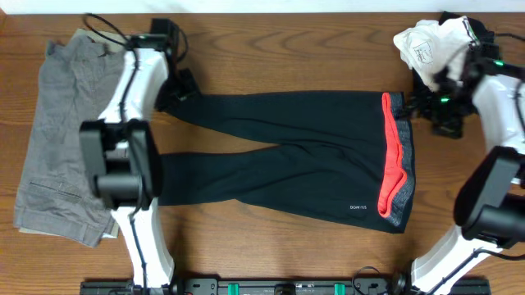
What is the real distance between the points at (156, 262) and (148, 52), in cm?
35.7
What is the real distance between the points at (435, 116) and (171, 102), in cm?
56.0
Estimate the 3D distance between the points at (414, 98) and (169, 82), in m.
0.514
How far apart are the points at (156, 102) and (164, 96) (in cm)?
2.3
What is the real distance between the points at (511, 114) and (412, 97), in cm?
27.6
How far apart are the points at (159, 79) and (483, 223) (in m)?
0.539
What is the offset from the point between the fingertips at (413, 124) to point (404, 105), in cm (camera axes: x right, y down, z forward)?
-3.9, -4.1, -4.1
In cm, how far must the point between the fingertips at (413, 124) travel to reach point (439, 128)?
9.4
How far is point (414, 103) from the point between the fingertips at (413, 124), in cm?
9.6
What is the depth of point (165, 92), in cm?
79.1
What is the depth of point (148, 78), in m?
0.597
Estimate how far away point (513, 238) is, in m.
0.499
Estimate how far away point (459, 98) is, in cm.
70.1
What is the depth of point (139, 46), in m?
0.644
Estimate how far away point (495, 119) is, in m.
0.544
